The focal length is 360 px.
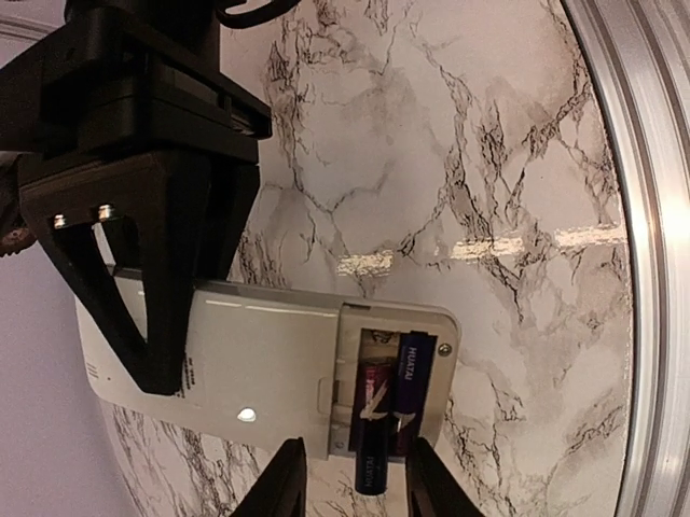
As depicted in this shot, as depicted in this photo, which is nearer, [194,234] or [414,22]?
[194,234]

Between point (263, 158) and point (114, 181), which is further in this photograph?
point (263, 158)

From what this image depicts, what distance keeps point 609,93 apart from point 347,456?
0.218 m

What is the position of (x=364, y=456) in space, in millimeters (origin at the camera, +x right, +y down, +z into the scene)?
(4, 57, 99)

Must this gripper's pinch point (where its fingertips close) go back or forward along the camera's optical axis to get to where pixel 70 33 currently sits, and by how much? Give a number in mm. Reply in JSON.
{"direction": "back", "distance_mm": 46}

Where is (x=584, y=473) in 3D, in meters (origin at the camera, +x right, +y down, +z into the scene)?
(0.143, 0.127, 0.167)

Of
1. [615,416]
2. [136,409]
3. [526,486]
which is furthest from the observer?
[526,486]

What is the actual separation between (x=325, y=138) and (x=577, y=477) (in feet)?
0.915

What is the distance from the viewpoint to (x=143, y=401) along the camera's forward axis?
0.114m

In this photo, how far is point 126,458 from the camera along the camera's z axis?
46.9 centimetres

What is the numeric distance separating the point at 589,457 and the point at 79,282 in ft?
0.864

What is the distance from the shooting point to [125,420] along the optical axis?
44.4 cm

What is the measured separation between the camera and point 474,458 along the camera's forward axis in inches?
7.96

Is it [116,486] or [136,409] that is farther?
[116,486]

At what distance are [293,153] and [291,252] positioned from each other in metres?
0.072

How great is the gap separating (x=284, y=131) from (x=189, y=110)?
0.622 feet

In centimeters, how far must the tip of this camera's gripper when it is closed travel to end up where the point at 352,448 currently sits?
1.6

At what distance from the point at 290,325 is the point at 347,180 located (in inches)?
6.01

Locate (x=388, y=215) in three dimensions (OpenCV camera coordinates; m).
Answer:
(0.023, -0.031, 0.222)

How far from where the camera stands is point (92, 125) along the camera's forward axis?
62 millimetres

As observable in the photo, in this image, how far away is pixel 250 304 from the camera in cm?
10.1

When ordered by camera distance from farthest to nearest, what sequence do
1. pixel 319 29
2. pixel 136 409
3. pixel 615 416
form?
pixel 319 29
pixel 615 416
pixel 136 409

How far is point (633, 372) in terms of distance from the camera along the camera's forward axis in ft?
0.506

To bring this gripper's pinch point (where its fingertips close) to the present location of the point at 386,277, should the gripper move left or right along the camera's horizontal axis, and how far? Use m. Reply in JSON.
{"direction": "right", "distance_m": 0.020}

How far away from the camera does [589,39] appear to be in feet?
0.495

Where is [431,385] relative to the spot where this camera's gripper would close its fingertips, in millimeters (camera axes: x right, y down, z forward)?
(22, -18, 8)

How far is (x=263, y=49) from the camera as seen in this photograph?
0.265m
